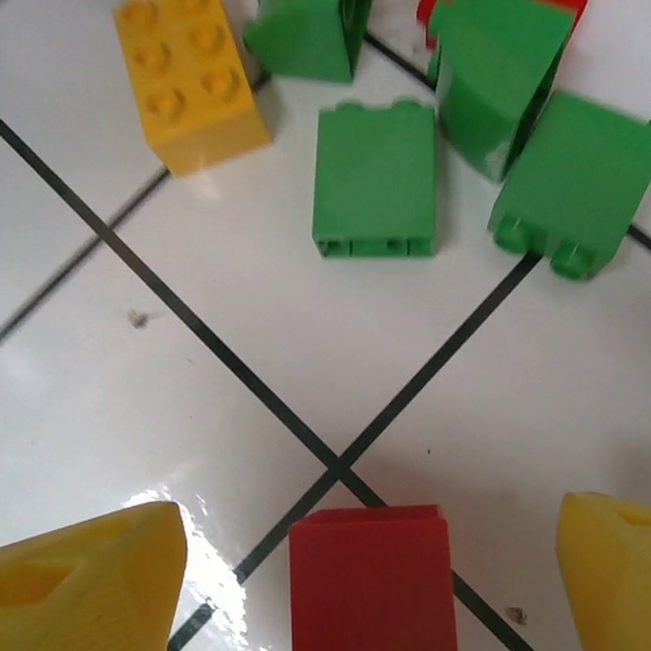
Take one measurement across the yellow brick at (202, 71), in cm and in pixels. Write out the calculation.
True size ≈ 3.1 cm
Edge pixels: (134, 96), (240, 58)
Size in the image = sqrt((240 - 134)^2 + (96 - 58)^2) = 113 px
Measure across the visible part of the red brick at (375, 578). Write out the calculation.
True size ≈ 3.1 cm
Edge pixels: (291, 581), (454, 577)
Size in the image = sqrt((454 - 291)^2 + (581 - 577)^2) = 163 px
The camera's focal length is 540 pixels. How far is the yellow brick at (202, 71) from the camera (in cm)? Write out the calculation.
Depth = focal length * true size / size in the image = 540 * 3.1 / 113 = 14.8 cm
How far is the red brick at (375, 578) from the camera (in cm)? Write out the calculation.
Depth = focal length * true size / size in the image = 540 * 3.1 / 163 = 10.3 cm
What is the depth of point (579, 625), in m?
0.09
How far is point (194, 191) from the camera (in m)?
0.16
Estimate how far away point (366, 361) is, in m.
0.14
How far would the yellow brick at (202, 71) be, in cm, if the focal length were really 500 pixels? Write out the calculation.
Depth = focal length * true size / size in the image = 500 * 3.1 / 113 = 13.7 cm
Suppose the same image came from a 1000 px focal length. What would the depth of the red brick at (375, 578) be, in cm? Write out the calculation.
Depth = focal length * true size / size in the image = 1000 * 3.1 / 163 = 19.0 cm
